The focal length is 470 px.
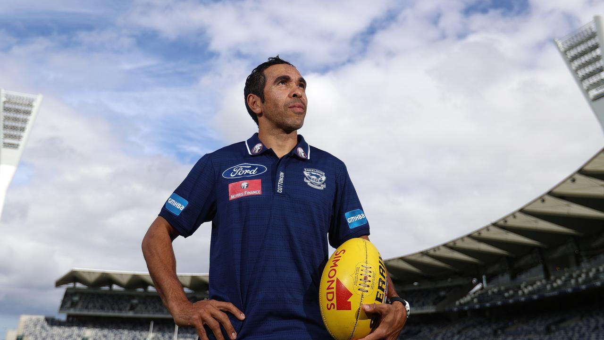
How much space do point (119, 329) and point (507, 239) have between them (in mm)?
42215

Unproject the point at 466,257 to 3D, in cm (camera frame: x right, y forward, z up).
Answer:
(1463, 4138, -772)

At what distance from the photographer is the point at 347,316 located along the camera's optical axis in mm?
2479

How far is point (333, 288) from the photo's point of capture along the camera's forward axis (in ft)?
8.40

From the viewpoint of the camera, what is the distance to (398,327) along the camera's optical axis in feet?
8.26

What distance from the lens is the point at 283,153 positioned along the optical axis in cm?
305

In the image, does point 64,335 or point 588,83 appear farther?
point 64,335

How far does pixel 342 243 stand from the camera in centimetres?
295

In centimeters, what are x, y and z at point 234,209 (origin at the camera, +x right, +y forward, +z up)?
(-39, 271, -23)

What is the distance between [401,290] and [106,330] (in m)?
33.2

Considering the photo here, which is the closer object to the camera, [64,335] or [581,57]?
[581,57]

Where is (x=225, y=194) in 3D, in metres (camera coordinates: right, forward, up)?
(-0.46, 2.81, -0.15)

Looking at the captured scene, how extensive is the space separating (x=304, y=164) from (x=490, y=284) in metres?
44.5

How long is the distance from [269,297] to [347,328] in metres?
0.44

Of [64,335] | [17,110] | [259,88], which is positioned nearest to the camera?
[259,88]

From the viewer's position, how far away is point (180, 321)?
243 cm

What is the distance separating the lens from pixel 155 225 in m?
2.78

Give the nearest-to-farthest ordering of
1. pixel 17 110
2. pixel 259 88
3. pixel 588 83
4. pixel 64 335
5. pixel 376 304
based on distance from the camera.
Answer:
pixel 376 304
pixel 259 88
pixel 588 83
pixel 17 110
pixel 64 335

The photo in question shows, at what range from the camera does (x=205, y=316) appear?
7.68 ft

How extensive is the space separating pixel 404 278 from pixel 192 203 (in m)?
50.8

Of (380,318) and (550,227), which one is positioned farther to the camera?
(550,227)

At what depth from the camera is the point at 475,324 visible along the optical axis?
40.5 metres

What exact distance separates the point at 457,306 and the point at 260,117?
43.1 metres
